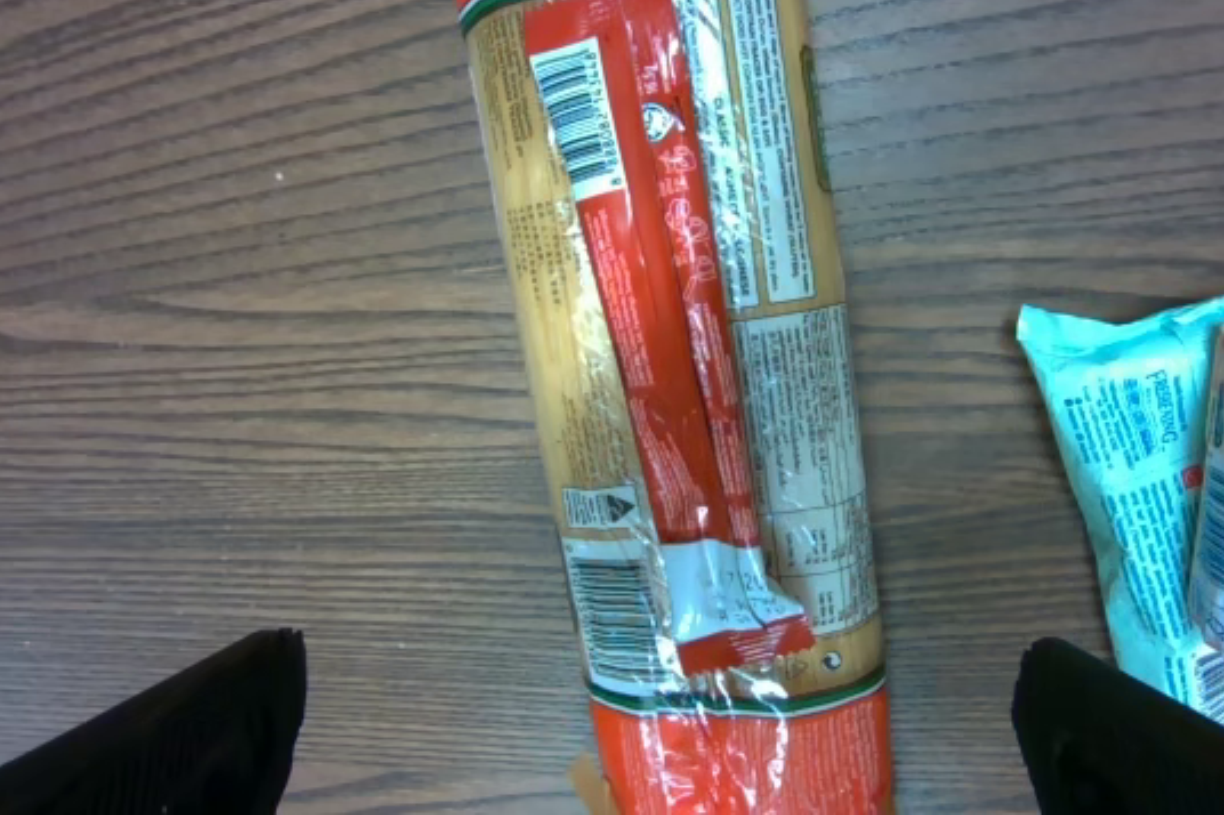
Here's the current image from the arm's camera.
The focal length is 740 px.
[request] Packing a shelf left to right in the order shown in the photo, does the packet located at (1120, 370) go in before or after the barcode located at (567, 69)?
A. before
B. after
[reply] B
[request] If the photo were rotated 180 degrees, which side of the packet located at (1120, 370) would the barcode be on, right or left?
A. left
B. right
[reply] B
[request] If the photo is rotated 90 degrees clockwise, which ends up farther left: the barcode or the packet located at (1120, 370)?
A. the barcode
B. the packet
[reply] B
